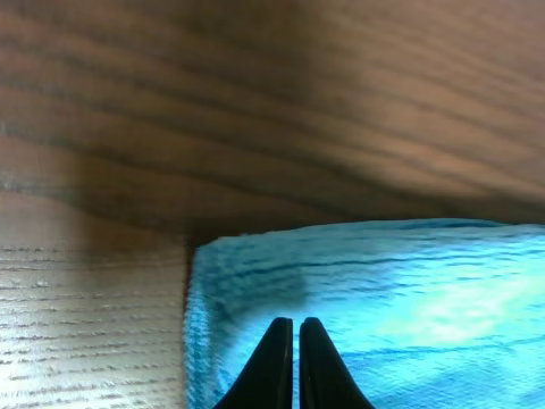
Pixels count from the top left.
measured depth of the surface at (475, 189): 17.8 cm.
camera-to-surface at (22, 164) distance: 10.7 cm.
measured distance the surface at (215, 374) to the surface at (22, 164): 8.8 cm.
